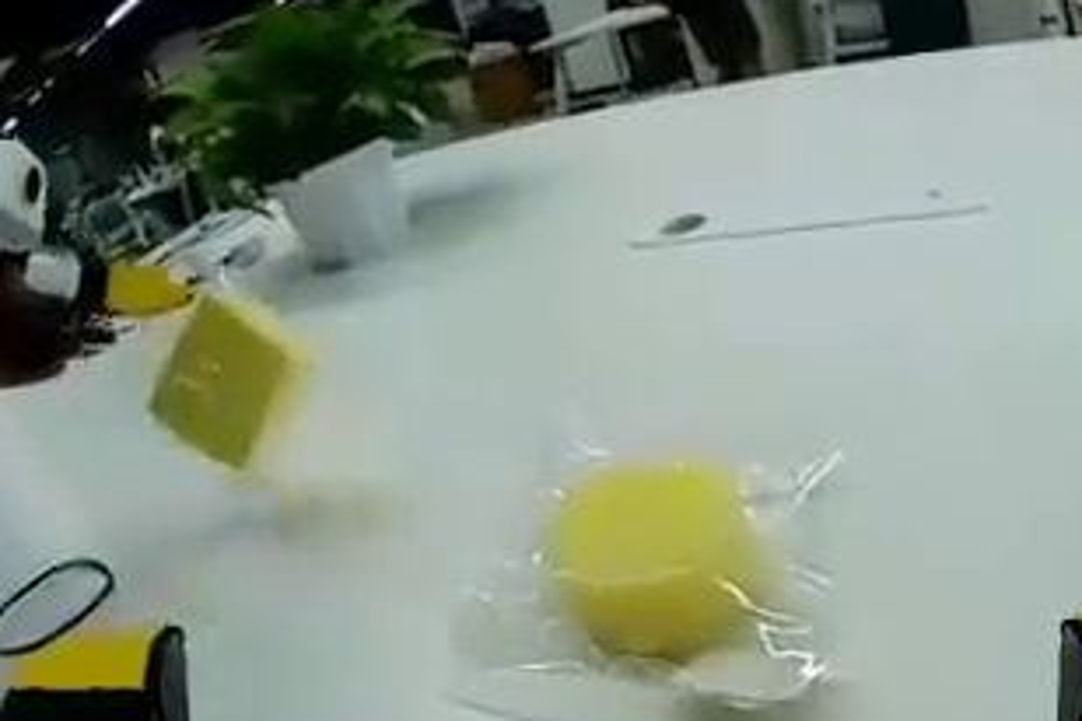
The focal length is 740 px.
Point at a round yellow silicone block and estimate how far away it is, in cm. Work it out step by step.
Location: (660, 551)
Edge pixels: (551, 561), (772, 561)
Apparent span = 772 − 551 = 221 px
Actual span ≈ 8.0 cm
Distance from the camera = focal length × actual span ÷ apparent span = 740 × 8.0 ÷ 221 = 26.8 cm
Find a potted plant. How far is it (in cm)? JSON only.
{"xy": [302, 96], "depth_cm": 73.5}
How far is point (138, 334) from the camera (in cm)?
92.6
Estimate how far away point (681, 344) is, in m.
0.450
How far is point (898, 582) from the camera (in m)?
0.245
